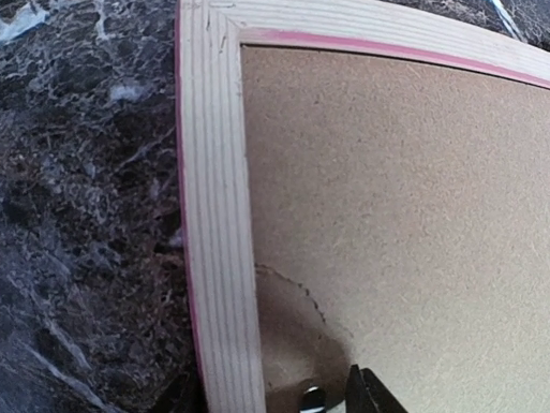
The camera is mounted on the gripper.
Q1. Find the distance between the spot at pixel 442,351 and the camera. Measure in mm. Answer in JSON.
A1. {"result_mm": 113}

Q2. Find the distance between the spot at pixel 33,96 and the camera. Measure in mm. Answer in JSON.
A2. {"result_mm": 82}

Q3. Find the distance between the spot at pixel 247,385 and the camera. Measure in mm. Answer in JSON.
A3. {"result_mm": 89}

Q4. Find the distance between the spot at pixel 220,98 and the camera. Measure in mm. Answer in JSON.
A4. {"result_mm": 88}

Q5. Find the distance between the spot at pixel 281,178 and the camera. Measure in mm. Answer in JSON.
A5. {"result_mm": 98}

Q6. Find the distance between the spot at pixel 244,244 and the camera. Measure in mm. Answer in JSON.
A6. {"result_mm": 90}

